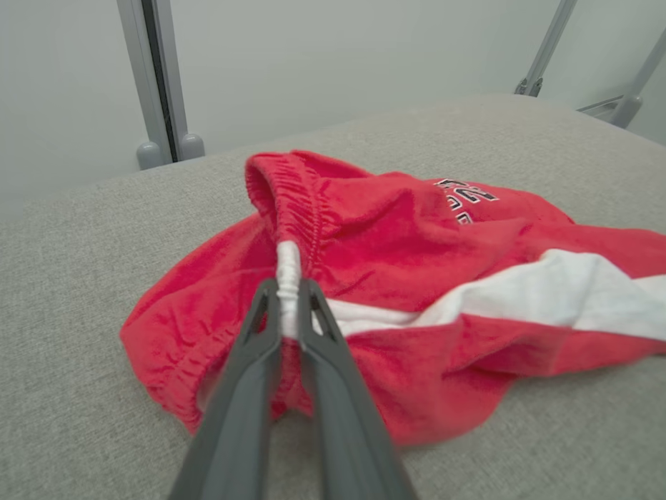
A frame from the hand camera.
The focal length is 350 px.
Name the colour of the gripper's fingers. The gripper's fingers are dark grey.
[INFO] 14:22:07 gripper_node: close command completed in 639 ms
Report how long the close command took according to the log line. 639 ms
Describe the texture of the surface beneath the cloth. It has a fine, speckled, fabric-like texture.
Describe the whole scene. A red piece of clothing with white stripes lies crumpled on a grey surface, and two dark gripper fingers reach in from the bottom to its gathered edge. Behind it are pale panels with grey metal-looking supports.
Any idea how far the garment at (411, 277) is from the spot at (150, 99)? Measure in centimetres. Roughly 55.4 centimetres.
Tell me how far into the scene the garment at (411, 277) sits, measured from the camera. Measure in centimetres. It's roughly 13.0 centimetres from the lens.
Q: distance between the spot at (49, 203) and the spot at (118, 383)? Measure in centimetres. The distance is about 18.6 centimetres.
